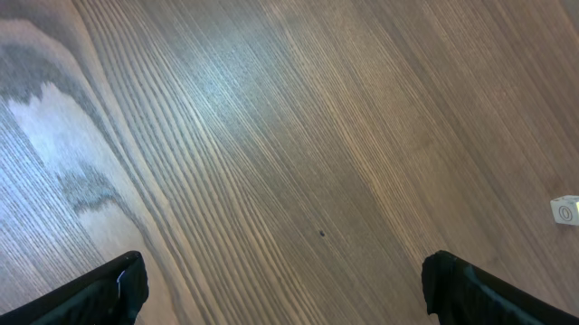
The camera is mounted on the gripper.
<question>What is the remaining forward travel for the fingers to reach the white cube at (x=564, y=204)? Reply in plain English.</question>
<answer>The remaining forward travel before the fingers are even with the white cube at (x=564, y=204) is 23.5 centimeters.</answer>
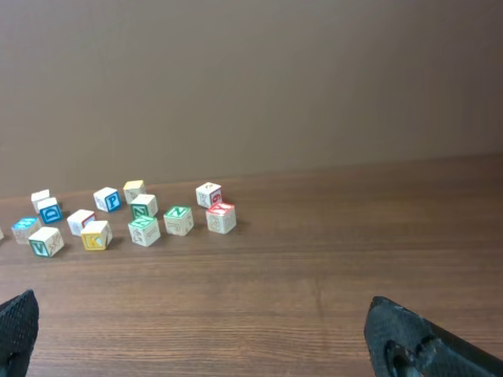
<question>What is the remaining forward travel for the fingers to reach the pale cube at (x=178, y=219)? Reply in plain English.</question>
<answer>The remaining forward travel before the fingers are even with the pale cube at (x=178, y=219) is 33.5 centimeters.</answer>
